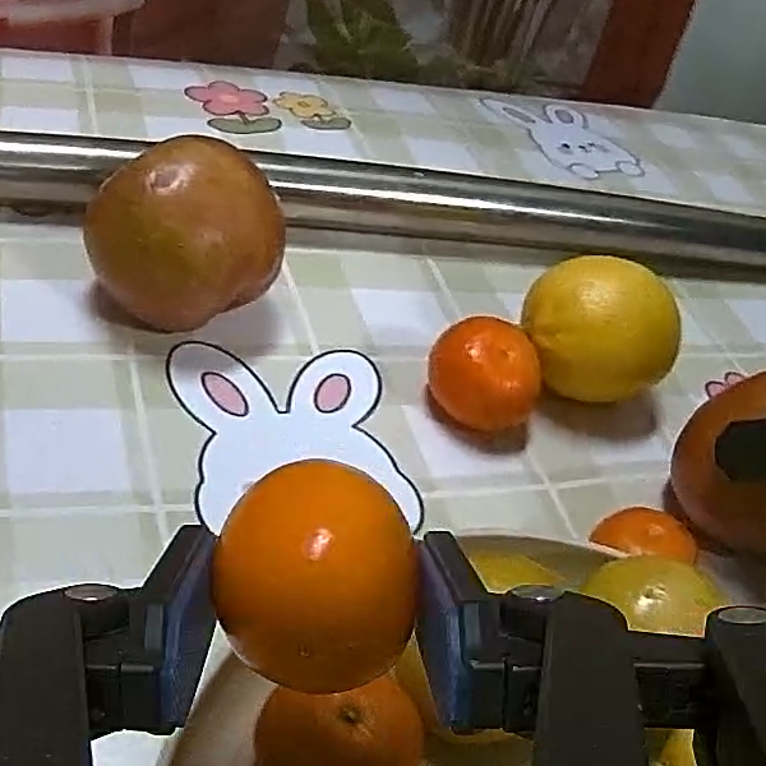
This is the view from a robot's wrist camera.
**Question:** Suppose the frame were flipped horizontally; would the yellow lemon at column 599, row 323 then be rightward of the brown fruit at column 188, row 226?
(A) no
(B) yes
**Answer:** A

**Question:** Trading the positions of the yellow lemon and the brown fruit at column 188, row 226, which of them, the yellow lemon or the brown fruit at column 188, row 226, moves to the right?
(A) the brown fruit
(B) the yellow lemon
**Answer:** A

